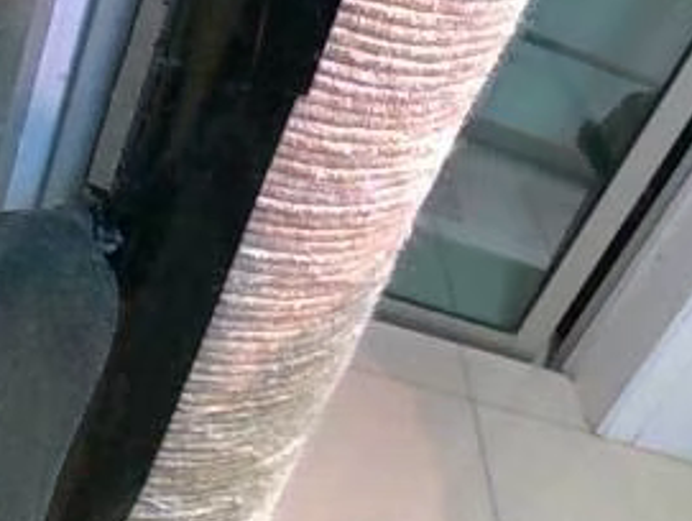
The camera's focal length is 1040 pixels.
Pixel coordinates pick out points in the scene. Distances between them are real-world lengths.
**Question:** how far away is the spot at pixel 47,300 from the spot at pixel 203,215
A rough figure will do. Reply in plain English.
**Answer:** Around 2 cm, point to point.

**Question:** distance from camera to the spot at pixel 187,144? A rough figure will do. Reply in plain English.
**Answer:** It's 9 cm away.

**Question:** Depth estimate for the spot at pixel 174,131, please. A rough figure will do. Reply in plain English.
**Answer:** About 9 cm.

